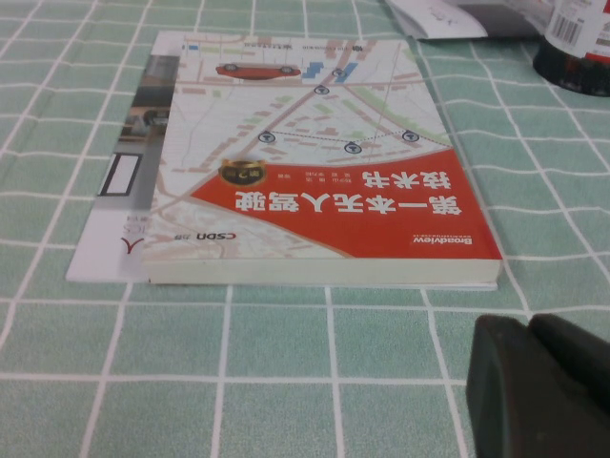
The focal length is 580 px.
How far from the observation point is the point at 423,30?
517 millimetres

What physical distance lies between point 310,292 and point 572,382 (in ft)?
0.670

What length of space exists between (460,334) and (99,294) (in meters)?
0.173

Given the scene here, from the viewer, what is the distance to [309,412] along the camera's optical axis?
0.780 ft

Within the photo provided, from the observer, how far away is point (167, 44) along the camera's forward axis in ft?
1.588

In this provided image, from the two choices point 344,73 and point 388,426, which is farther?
point 344,73

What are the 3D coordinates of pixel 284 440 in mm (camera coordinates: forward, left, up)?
(228, 6, -80)

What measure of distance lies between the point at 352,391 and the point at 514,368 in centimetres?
16.5

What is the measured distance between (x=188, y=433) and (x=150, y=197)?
0.496ft

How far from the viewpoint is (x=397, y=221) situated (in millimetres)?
300

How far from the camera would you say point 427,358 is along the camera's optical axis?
26.1 centimetres

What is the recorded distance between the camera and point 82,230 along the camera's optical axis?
31.1 centimetres

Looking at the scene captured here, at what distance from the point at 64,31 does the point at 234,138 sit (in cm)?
24.8

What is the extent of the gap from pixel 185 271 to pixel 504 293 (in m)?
0.160

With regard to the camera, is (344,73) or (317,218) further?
(344,73)

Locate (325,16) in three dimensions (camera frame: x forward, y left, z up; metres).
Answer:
(0.562, -0.025, 0.213)

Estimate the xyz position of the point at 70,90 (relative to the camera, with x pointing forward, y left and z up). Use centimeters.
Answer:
(42.4, 16.7, 10.7)

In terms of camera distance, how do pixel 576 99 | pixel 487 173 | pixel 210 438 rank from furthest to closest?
pixel 576 99, pixel 487 173, pixel 210 438

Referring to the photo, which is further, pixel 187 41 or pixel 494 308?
pixel 187 41

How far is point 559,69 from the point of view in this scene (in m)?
0.471

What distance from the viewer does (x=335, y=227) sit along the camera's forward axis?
294mm

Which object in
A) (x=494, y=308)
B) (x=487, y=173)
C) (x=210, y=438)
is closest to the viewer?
(x=210, y=438)

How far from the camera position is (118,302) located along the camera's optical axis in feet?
0.903
